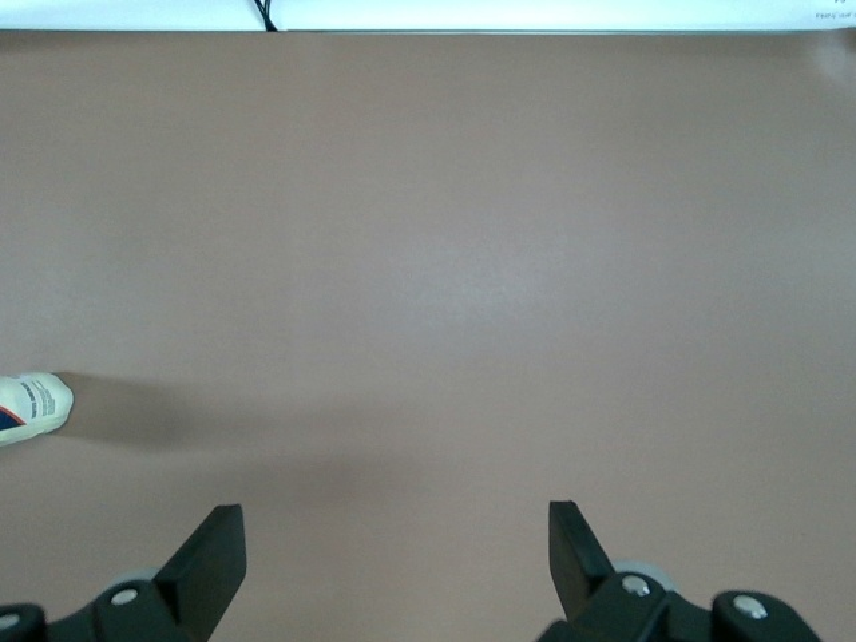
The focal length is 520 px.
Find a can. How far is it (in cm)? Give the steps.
Pixel: (30, 405)
Edges: (36, 372), (36, 435)
Size in pixels = 435 - 372 = 63 px
Physical size ≈ 6.9 cm
Depth = focal length * physical size / size in pixels = 520 * 6.9 / 63 = 57.0 cm
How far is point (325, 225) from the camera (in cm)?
62.6
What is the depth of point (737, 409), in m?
0.649
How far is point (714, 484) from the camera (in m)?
0.645
